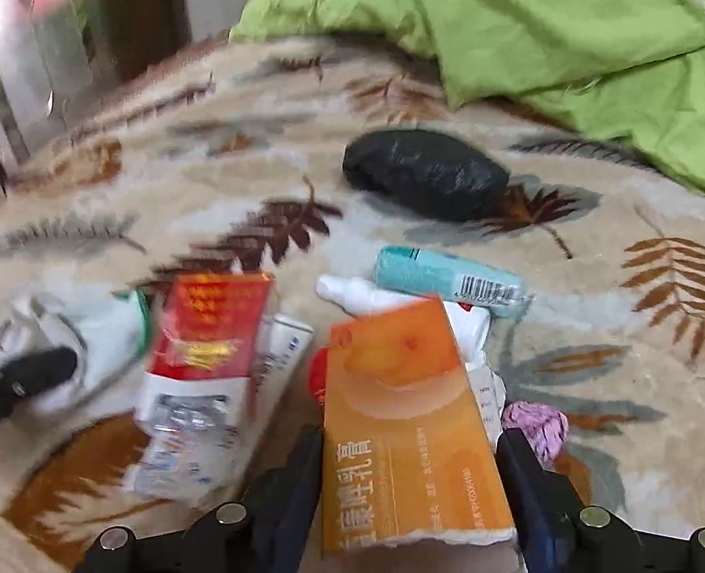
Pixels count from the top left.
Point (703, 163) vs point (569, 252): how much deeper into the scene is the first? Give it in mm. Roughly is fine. 48
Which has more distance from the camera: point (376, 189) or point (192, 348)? point (376, 189)
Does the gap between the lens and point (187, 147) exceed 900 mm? no
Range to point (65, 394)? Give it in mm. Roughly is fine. 180
